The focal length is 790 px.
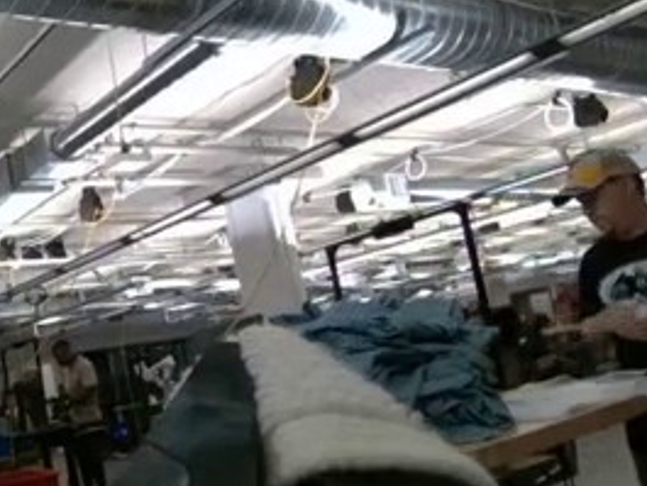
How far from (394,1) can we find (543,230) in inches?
111.06

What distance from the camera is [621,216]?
2.644 meters

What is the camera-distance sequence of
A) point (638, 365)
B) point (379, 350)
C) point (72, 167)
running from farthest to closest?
1. point (72, 167)
2. point (638, 365)
3. point (379, 350)

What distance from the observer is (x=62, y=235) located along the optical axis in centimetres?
571.3

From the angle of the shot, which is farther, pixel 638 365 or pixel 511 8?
pixel 511 8

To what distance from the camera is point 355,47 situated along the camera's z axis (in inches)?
153.20

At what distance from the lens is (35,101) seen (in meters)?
4.560

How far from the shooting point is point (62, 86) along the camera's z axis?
447.5 centimetres

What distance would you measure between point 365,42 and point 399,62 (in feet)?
1.093

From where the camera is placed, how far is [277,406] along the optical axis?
84mm

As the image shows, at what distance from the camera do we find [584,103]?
618.7cm

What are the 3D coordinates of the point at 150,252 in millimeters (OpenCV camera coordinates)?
(-1329, 74, 5895)

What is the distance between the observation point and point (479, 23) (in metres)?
4.155

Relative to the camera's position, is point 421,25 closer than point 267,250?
Yes

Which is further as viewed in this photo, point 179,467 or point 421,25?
point 421,25

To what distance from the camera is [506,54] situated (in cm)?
446.2

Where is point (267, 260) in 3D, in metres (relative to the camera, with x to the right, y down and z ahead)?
(-0.434, 0.126, 5.849)

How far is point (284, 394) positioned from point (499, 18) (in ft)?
14.504

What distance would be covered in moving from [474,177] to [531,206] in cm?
44.4

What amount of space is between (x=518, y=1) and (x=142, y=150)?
8.205 ft

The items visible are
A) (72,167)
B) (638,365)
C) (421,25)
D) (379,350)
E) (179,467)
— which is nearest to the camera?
(179,467)

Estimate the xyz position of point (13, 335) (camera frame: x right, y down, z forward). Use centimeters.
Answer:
(-227.7, 68.6, 549.0)

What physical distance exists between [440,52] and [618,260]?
1.913 metres
